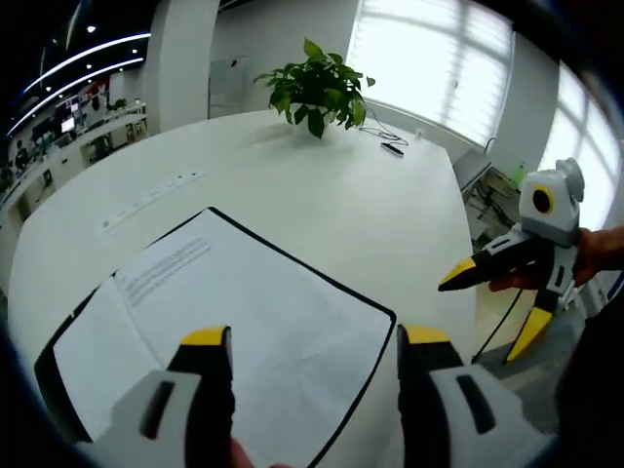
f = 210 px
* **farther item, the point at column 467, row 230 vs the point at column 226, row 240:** The point at column 467, row 230
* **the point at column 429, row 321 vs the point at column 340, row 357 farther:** The point at column 429, row 321
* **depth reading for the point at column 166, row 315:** 15.8 cm
